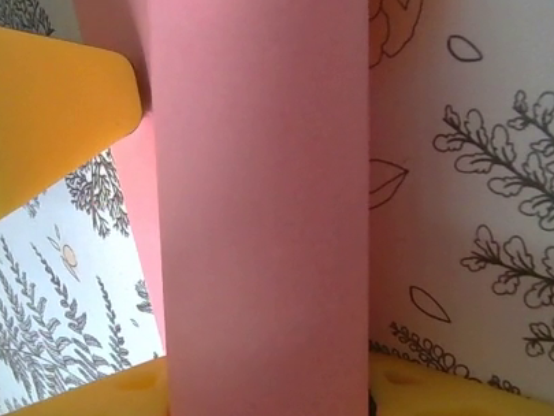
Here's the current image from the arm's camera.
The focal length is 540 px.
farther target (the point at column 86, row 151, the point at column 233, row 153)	point at column 86, row 151
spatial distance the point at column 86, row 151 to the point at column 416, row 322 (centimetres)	6.3
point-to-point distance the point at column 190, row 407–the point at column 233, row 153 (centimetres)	3.1
